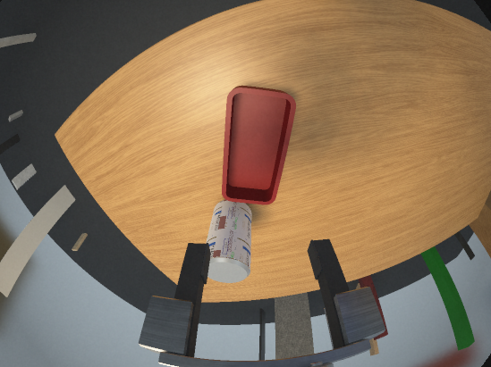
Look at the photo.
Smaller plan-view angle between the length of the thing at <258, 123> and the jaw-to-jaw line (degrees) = 83 degrees
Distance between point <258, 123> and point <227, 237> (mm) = 152 mm
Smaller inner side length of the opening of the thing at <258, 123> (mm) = 64 mm
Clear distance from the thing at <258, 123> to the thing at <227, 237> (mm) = 20 mm
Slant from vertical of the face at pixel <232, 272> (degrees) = 90 degrees
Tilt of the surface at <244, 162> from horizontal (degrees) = 0 degrees
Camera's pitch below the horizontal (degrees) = 56 degrees
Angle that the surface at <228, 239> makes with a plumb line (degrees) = 0 degrees
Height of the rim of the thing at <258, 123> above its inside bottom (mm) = 30 mm
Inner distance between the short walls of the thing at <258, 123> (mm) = 143 mm
